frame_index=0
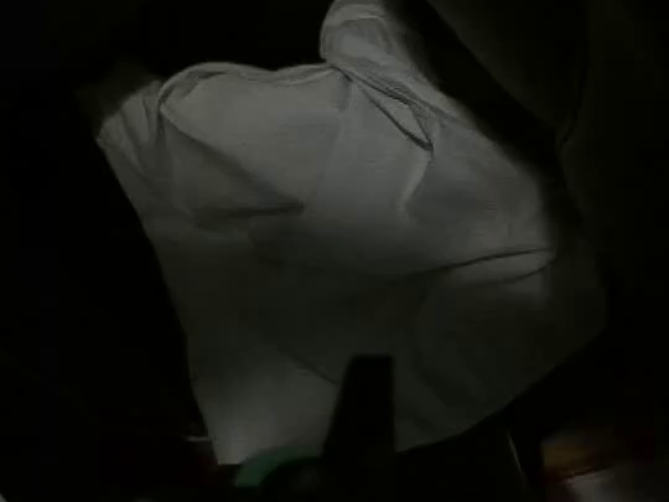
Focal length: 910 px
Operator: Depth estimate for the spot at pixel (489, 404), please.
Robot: ~67.2 cm
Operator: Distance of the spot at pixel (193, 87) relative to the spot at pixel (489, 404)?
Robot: ~30.9 cm
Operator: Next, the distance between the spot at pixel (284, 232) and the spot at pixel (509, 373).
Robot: ~19.4 cm
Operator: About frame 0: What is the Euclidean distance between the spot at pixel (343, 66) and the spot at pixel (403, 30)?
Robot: ~4.9 cm
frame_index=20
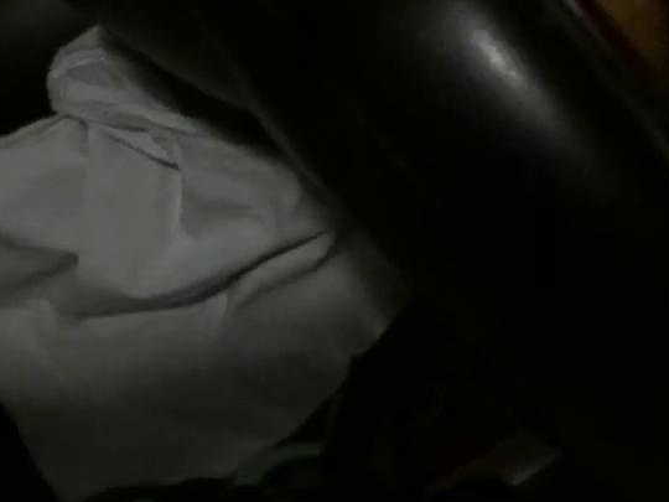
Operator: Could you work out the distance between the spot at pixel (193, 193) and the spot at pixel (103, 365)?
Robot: ~15.9 cm
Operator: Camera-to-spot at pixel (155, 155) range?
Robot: ~65.0 cm
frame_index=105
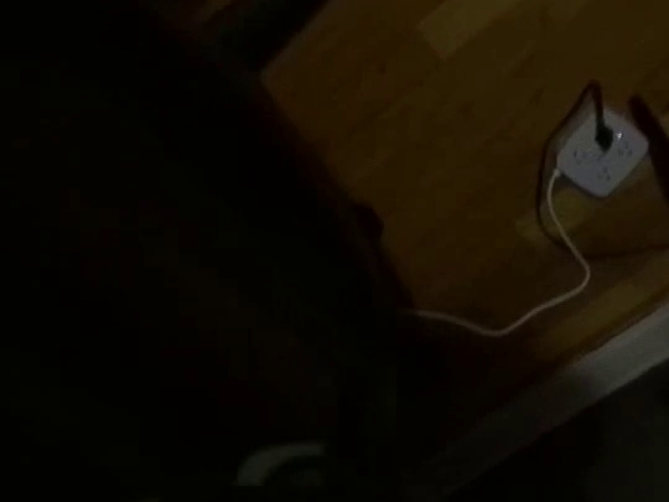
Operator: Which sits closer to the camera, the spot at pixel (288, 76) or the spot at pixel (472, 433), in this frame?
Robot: The spot at pixel (288, 76)
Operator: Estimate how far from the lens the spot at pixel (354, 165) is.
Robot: ~129.1 cm
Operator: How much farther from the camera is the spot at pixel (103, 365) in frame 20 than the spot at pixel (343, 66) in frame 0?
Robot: 9.5 cm
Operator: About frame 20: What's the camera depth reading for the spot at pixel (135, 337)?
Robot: ~70.6 cm
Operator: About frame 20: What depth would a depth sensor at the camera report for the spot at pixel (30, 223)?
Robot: ~66.0 cm
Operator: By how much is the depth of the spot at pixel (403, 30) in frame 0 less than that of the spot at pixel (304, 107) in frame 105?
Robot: 62.4 cm
